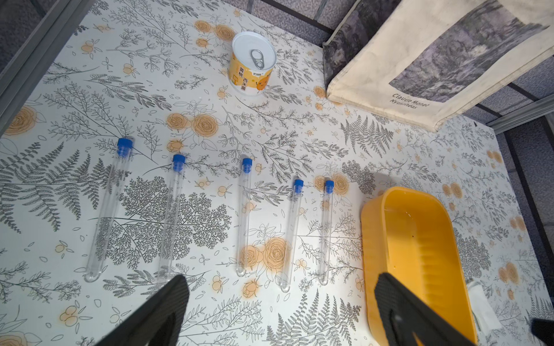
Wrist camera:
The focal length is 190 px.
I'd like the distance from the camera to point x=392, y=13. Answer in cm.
Somewhere near 29.9 centimeters.
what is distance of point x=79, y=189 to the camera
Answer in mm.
Roughly 235 millimeters from the viewpoint.
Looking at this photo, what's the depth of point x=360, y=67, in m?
Roughly 0.379 meters.
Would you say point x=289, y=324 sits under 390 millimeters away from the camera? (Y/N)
Y
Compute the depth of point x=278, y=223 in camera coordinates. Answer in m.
Estimated at 0.310 meters.
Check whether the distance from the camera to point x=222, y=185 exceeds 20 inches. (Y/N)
N
